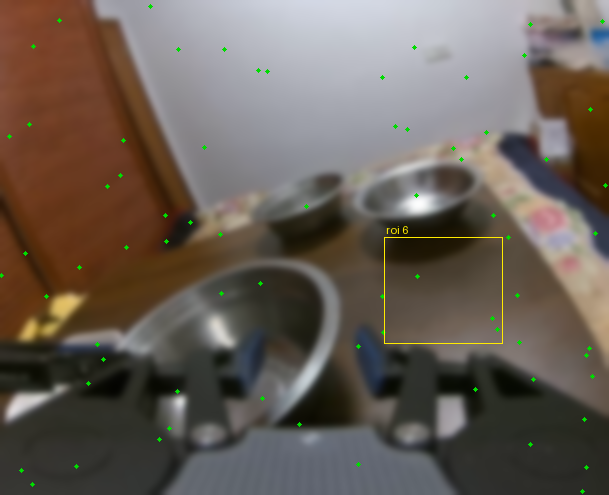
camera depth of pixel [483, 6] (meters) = 1.53
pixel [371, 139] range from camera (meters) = 2.12
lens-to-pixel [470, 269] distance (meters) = 0.24
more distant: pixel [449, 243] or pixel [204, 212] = pixel [204, 212]
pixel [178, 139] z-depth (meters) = 2.38
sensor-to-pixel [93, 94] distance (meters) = 1.15
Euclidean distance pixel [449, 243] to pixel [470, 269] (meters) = 0.05
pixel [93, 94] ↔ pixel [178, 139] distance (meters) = 1.24
